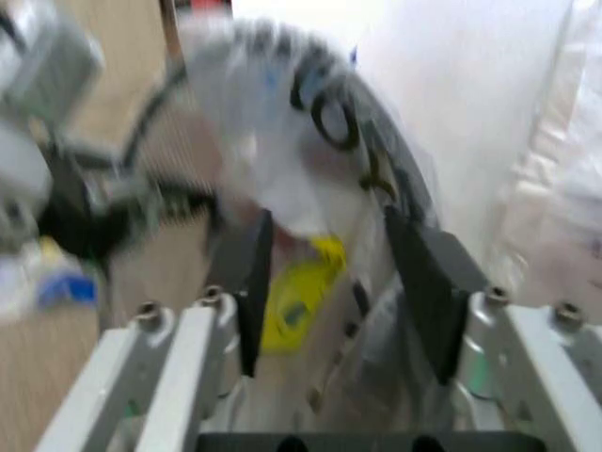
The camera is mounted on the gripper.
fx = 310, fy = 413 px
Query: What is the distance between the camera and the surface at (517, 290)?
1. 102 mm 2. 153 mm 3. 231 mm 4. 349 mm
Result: 4
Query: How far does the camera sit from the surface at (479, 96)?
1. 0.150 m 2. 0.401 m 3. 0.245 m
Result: 2
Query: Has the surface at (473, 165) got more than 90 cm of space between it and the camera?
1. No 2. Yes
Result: 1
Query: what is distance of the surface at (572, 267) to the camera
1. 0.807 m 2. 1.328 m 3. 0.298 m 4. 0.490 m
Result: 3
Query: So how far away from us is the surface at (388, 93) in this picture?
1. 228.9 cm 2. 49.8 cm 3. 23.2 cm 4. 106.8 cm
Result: 2
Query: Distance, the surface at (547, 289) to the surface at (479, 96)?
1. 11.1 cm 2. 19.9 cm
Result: 2
